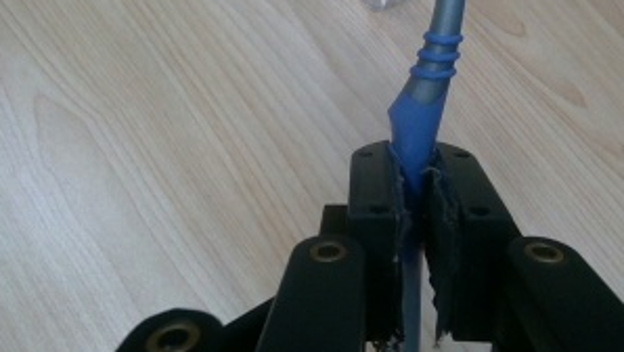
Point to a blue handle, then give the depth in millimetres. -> (421,103), 90 millimetres
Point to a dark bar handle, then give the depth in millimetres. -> I can't spot any dark bar handle.
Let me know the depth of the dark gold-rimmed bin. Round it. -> I can't spot any dark gold-rimmed bin.
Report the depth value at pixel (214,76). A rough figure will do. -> roughly 223 millimetres
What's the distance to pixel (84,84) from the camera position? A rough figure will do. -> roughly 220 millimetres
